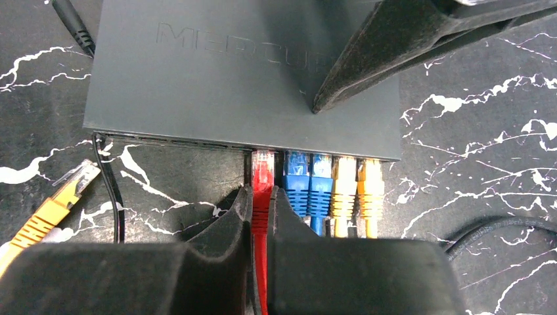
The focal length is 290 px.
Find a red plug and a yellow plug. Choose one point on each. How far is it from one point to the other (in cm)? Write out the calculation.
Red plug: pixel (261, 157), depth ~ 14.6 cm
Yellow plug: pixel (370, 175), depth ~ 16.2 cm
Gap in the image plane ~ 6.2 cm
Depth gap = 16.2 - 14.6 = 1.6 cm
Straight-line distance = sqrt(gap in the image plane**2 + depth gap**2) = sqrt(6.2**2 + 1.6**2) = 6.4 cm
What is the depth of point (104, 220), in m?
0.138
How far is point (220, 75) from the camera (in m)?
0.138
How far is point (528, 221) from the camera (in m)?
0.198
